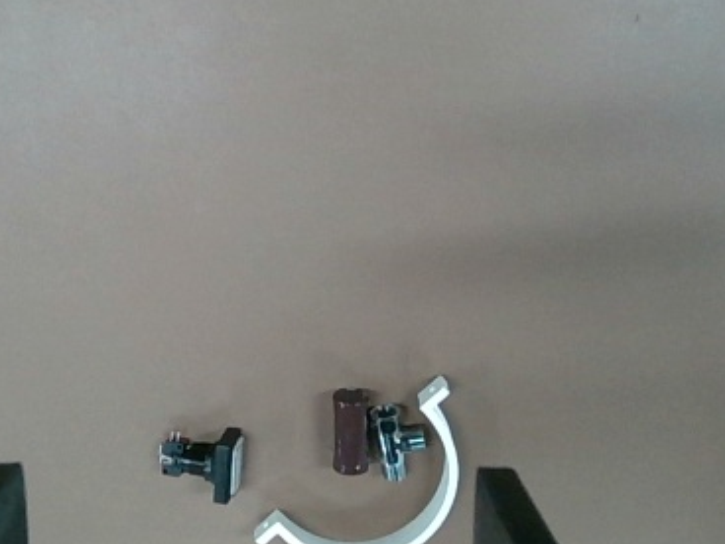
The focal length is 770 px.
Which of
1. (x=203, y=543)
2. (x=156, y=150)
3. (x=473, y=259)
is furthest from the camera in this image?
(x=203, y=543)

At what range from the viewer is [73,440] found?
610 mm

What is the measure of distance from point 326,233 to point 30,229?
228 mm

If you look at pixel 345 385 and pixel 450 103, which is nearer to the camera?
pixel 450 103

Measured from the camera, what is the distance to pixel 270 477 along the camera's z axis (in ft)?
2.066

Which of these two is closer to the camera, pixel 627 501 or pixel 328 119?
pixel 328 119

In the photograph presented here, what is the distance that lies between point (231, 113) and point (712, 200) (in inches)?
14.56

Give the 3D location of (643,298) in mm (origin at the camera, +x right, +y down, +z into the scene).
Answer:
(216, 20, 614)

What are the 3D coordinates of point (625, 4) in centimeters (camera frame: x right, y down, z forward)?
(19.1, -19.5, 55.9)

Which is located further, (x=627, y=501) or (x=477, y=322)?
(x=627, y=501)

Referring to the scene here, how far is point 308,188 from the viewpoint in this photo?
1.885 ft

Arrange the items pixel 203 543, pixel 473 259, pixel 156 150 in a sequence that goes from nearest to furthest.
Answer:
pixel 156 150
pixel 473 259
pixel 203 543

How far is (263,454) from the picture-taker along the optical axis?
624mm

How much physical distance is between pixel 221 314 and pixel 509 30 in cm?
30.4

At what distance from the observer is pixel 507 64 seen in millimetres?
563

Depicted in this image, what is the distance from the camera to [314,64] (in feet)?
1.813

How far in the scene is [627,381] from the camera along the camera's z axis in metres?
0.630

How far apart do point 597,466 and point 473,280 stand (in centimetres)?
18.8

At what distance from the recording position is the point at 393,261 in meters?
0.593

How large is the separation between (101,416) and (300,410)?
16.0 centimetres

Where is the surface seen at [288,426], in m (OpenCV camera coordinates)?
(-0.060, 0.123, 0.620)

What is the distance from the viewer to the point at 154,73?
0.546 meters

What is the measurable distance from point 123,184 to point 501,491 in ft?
1.571
